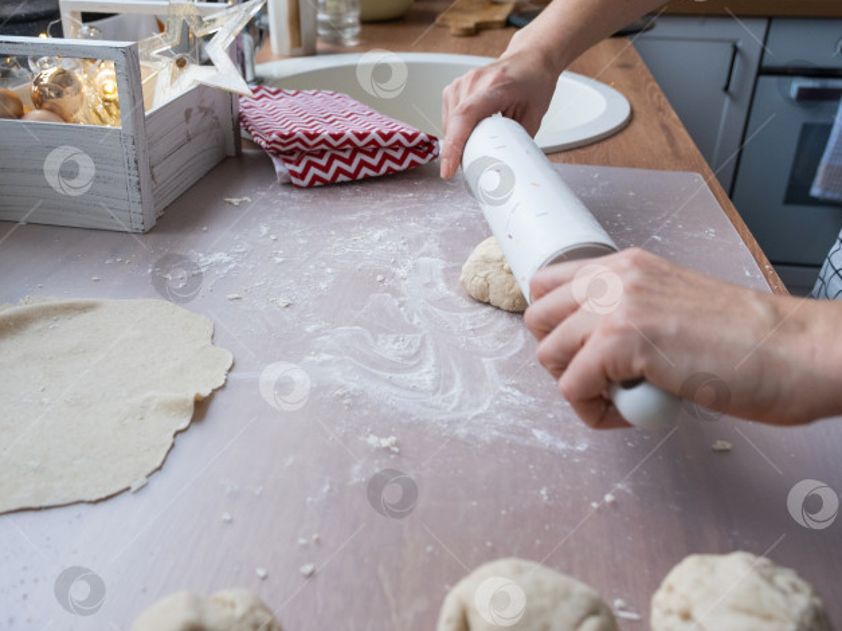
gripper opening for the white rolling pin seen at (547,232): 2.8 inches
measured depth of the white rolling pin seen at (547,232): 30.0 inches
